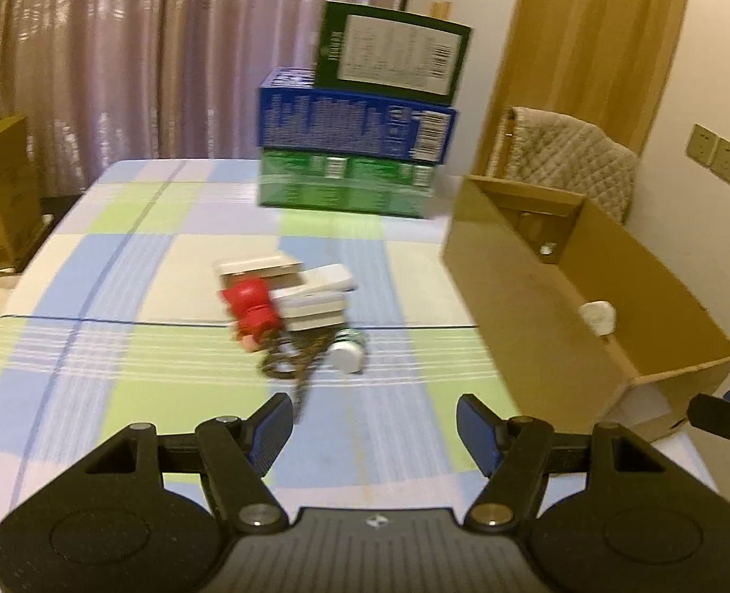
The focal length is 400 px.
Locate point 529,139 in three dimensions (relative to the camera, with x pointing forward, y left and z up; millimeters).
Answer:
(714, -332, 322)

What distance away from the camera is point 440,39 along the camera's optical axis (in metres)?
0.443

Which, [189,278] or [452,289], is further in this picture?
[452,289]

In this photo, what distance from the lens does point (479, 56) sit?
0.746 metres

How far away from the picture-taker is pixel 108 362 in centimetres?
32.0

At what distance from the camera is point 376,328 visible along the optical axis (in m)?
0.418

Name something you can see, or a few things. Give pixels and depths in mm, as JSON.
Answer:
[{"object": "checked cloth", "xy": [121, 340], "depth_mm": 344}, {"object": "small white-capped bottle", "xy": [348, 354], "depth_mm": 352}, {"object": "keychain", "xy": [296, 363], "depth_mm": 354}, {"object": "open cardboard box", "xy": [519, 308], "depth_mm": 349}]

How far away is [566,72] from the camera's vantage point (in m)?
0.679

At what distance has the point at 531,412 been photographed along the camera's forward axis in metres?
0.329

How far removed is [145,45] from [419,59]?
1.260m

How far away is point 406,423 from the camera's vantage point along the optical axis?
32.9 cm

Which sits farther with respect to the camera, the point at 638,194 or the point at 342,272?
the point at 638,194

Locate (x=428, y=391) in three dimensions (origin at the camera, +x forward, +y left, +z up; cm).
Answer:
(36.0, -5.9, -8.9)

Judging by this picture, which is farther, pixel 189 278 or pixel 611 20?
pixel 611 20

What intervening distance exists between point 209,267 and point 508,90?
0.663 meters

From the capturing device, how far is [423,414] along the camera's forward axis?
0.339 meters

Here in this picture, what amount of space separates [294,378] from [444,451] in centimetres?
14.7

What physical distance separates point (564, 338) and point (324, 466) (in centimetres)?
21.3
